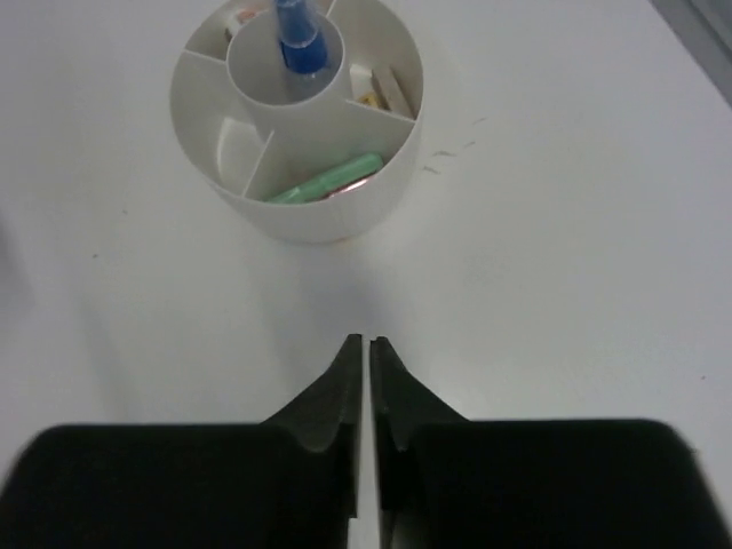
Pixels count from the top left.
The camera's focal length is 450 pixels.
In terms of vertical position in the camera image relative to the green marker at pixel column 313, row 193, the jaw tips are further down.
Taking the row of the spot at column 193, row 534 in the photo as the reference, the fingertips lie above it.
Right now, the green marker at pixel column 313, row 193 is 14.6 centimeters from the gripper tips.
